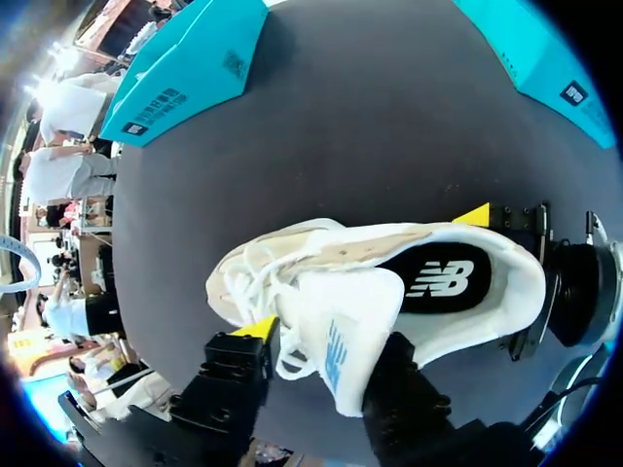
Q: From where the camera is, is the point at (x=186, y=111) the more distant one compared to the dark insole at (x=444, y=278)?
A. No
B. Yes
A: B
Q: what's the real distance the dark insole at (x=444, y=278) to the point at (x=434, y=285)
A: 0.010 metres.
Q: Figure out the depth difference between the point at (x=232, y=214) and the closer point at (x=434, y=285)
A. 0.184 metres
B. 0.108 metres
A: B
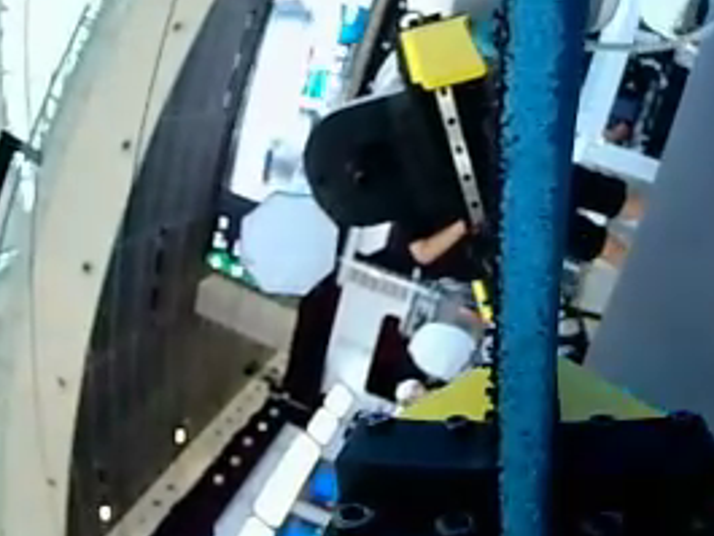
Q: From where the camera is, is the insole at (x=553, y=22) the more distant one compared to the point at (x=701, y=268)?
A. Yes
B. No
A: B
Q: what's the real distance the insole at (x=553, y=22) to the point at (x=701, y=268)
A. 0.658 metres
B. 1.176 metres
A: A
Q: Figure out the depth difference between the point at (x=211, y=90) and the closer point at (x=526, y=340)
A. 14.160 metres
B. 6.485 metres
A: B
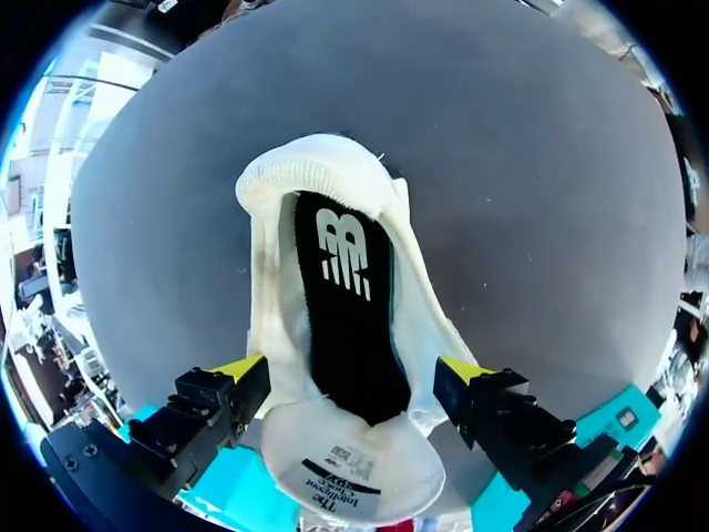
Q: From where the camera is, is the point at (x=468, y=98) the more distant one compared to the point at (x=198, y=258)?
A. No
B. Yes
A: A
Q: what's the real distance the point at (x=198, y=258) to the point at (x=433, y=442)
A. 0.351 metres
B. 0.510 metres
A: A
